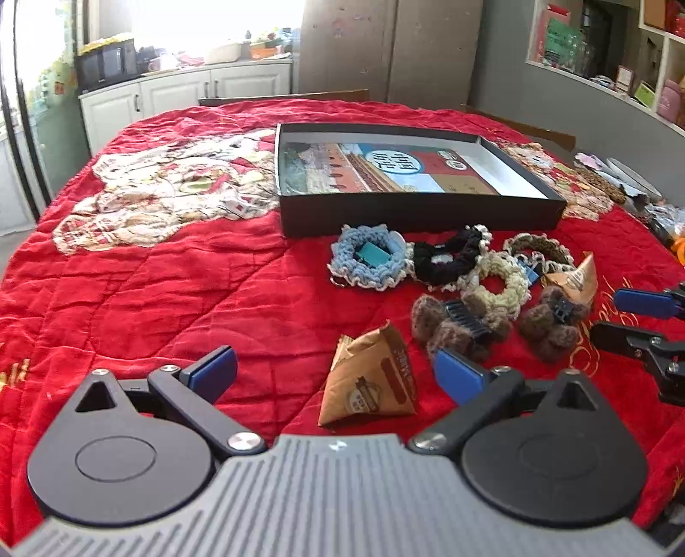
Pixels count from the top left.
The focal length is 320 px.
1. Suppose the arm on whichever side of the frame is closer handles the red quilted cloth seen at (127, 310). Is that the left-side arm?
yes
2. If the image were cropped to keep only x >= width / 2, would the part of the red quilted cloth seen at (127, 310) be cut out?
yes
